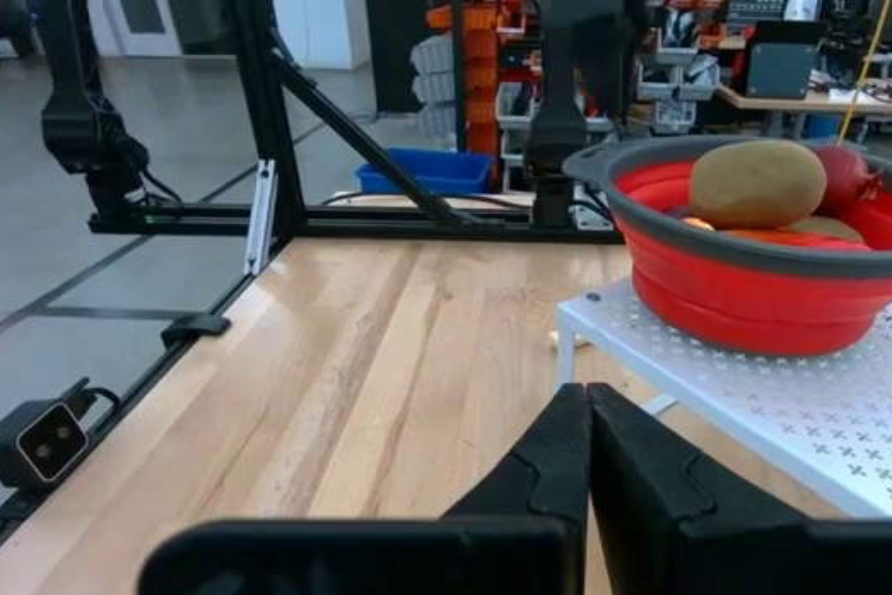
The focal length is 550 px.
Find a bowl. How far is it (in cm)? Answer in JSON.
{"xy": [768, 298], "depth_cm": 25.7}
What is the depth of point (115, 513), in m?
0.369
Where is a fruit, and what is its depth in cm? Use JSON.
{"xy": [756, 178], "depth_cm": 29.6}
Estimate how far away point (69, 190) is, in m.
3.254
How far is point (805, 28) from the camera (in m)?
1.980
